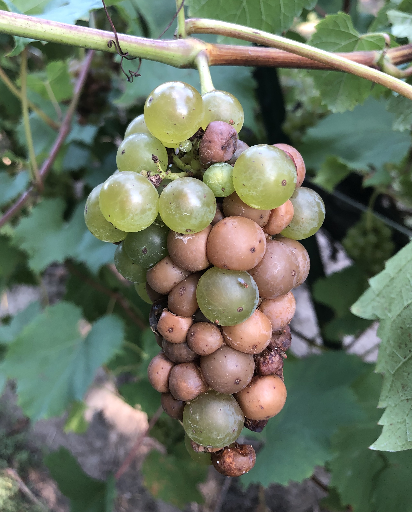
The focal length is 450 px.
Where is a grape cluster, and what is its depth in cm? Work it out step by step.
Location: (210, 260)
Edge pixels: (186, 85), (238, 475)
Size in pixels = √((238 − 186)² + (475 − 85)²) = 393 px
Actual size ≈ 10.9 cm
Distance from the camera = focal length × actual size ÷ size in pixels = 450 × 10.9 ÷ 393 = 12.5 cm
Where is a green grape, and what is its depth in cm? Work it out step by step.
Location: (174, 112)
Edge pixels: (165, 144), (182, 82)
Size in pixels = √((182 − 165)² + (144 − 82)²) = 64 px
Actual size ≈ 1.8 cm
Distance from the camera = focal length × actual size ÷ size in pixels = 450 × 1.8 ÷ 64 = 12.7 cm
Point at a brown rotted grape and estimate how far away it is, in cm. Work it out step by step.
Location: (236, 244)
Edge pixels: (206, 249), (265, 239)
Size in pixels = √((265 − 206)² + (249 − 239)²) = 60 px
Actual size ≈ 1.6 cm
Distance from the camera = focal length × actual size ÷ size in pixels = 450 × 1.6 ÷ 60 = 12.0 cm
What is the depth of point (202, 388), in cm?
12.5
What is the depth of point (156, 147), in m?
0.130
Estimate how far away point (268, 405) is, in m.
0.125
